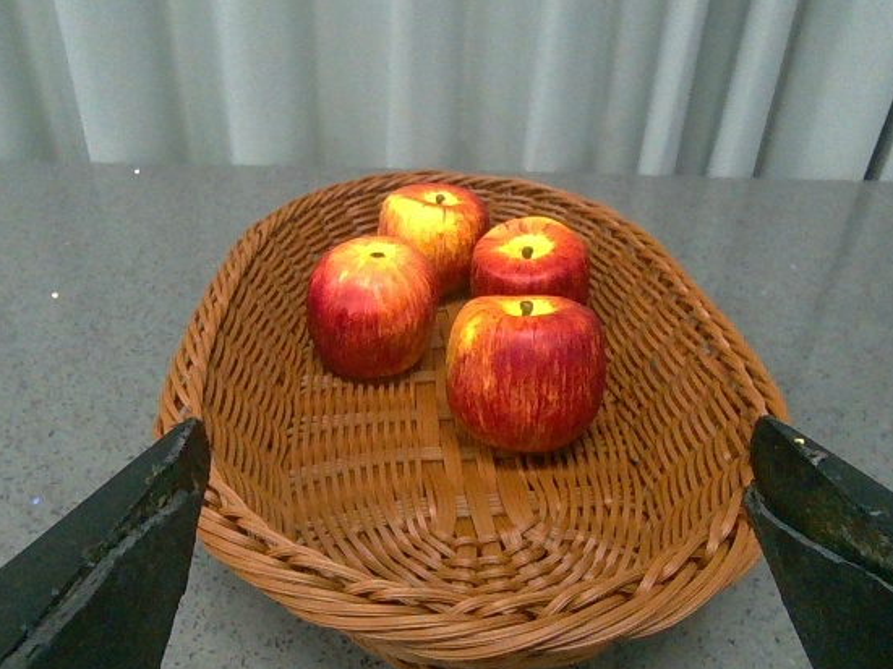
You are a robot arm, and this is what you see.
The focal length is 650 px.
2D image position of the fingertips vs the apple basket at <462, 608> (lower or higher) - higher
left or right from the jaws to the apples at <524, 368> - right
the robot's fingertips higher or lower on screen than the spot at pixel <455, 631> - higher
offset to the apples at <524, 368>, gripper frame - 3.7 cm to the right, then 8.6 cm down, then 13.1 cm forward
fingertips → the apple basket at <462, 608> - 8.8 cm
